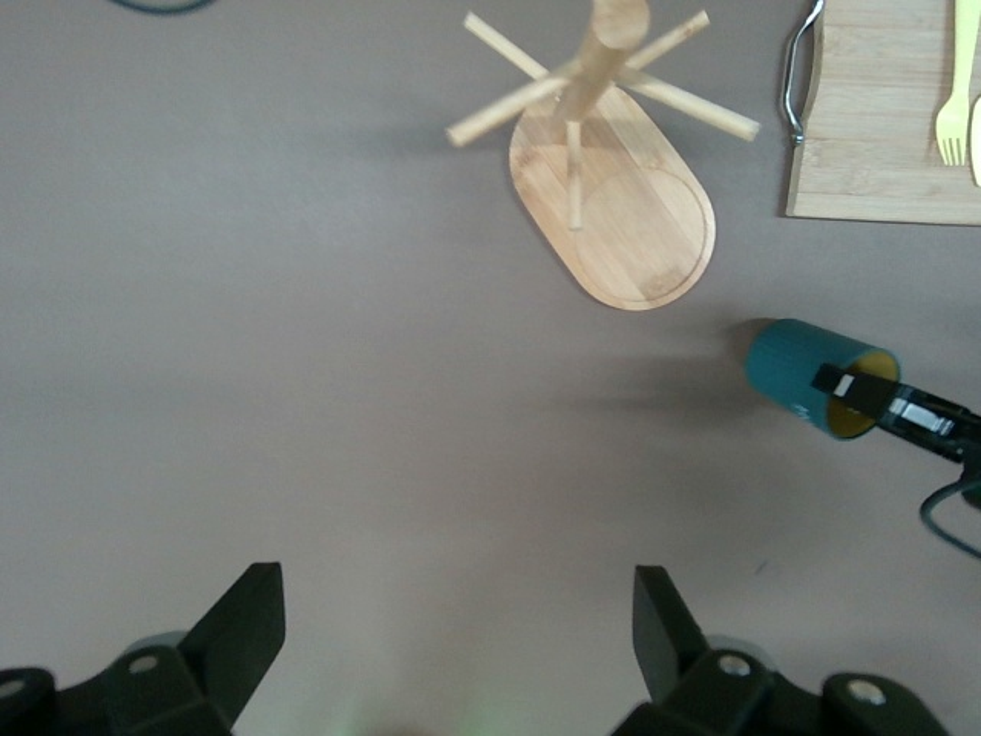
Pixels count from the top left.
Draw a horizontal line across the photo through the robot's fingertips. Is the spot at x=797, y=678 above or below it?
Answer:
below
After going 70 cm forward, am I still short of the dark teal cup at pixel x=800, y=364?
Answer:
no
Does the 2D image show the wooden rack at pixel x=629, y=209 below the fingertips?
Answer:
no
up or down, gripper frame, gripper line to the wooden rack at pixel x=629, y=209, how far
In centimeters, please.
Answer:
17.9 up
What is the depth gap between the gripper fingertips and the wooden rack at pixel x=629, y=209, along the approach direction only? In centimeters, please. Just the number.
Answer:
39.1
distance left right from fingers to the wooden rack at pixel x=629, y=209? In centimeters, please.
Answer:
13.1 right
